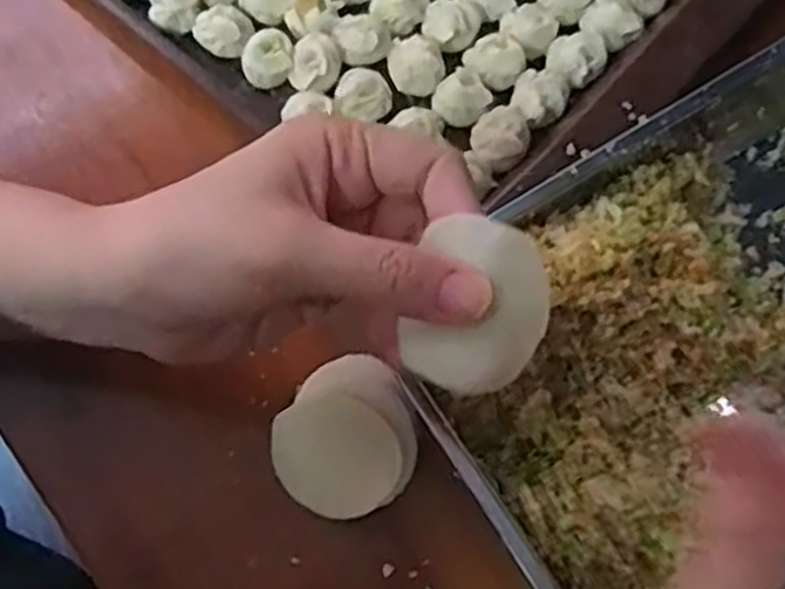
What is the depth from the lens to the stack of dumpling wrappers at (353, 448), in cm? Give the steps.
Edges: (346, 355), (345, 522)
Actual span across the view ≈ 6.4 cm
Span in pixels = √((346 − 345)² + (522 − 355)²) = 167 px
Focal length ≈ 840 px
Depth = focal length × actual span / span in pixels = 840 × 6.4 / 167 = 32.2 cm
